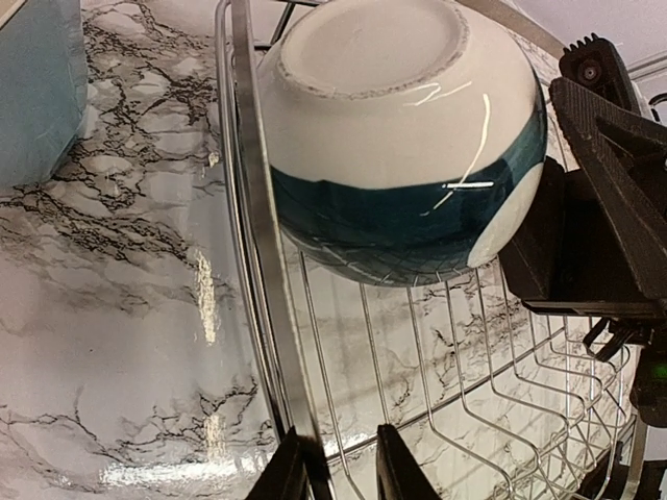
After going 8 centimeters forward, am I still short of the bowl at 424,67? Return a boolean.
False
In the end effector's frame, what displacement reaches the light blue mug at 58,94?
9.9 centimeters left; 10.3 centimeters up; 4.0 centimeters forward.
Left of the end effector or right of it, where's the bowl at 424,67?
Right.
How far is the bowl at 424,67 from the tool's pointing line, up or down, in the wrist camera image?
9.8 centimeters up.
